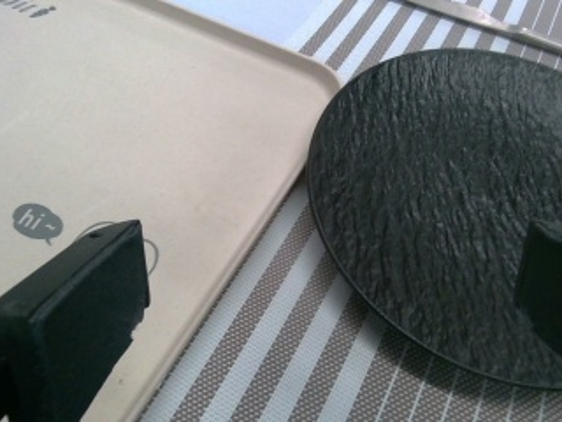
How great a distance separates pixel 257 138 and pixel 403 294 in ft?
0.429

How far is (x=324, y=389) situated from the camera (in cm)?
17.7

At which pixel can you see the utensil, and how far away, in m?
(538,36), 0.286 m

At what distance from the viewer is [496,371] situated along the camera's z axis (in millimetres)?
159

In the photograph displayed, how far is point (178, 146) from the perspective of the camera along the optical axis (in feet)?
0.792

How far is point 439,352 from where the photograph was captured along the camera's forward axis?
16.2 centimetres

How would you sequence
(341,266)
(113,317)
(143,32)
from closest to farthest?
(113,317) < (341,266) < (143,32)

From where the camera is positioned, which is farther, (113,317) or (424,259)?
(424,259)

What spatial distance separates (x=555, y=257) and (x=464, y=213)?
0.436 ft

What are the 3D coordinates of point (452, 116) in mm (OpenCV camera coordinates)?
(108, -59, 235)

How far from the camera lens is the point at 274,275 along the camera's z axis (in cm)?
20.3

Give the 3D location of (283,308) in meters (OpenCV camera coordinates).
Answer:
(0.002, 0.050, 0.195)

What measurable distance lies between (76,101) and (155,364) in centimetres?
18.4

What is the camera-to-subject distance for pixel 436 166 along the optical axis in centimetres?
21.9

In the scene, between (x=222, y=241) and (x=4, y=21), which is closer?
(x=222, y=241)

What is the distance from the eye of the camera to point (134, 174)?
0.759ft

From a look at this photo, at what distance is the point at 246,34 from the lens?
279mm

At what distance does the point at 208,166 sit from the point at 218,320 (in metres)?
0.093
